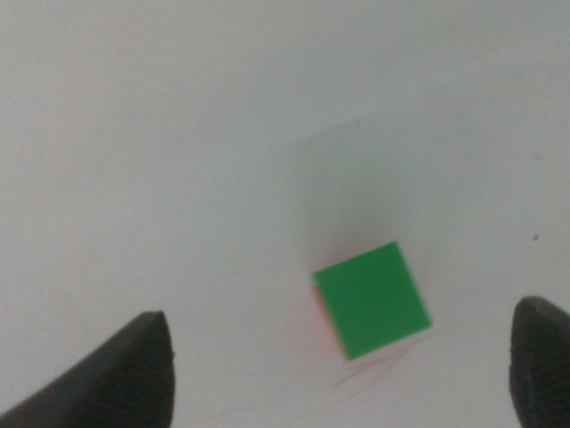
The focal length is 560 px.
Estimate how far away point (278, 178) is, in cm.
41.2
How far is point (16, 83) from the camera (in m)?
0.42
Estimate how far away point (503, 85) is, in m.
0.43
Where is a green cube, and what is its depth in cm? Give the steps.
Location: (373, 297)
Endpoints: (353, 257), (390, 344)
Size in the image = √((390 - 353)² + (344 - 257)²) = 95 px
Physical size ≈ 4.7 cm
Depth = focal length · physical size / size in the image = 560 · 4.7 / 95 = 27.7 cm
